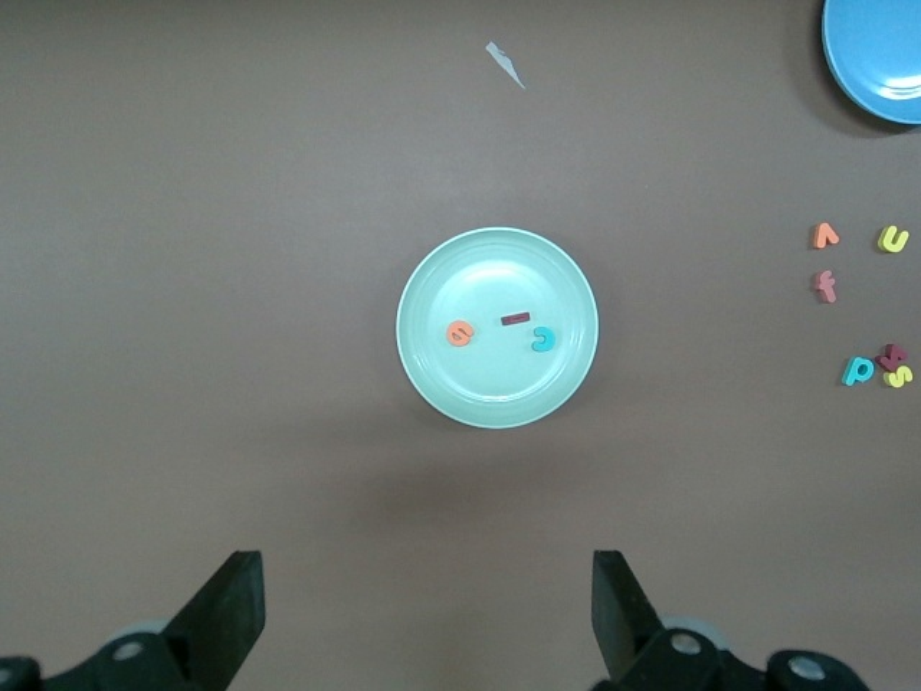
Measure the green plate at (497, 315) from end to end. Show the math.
Actual span: about 19.7 cm
Edges: (425, 398), (568, 256)
Span in the image = sqrt((568 - 425)^2 + (398 - 256)^2) = 202 px
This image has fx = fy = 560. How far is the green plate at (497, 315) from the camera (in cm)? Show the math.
Distance = focal length * actual span / span in the image = 560 * 19.7 / 202 = 54.6 cm
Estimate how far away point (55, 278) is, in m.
0.552
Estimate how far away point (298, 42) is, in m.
0.532
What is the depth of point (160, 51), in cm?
52.9
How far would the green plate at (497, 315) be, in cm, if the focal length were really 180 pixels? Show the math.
Distance = focal length * actual span / span in the image = 180 * 19.7 / 202 = 17.6 cm
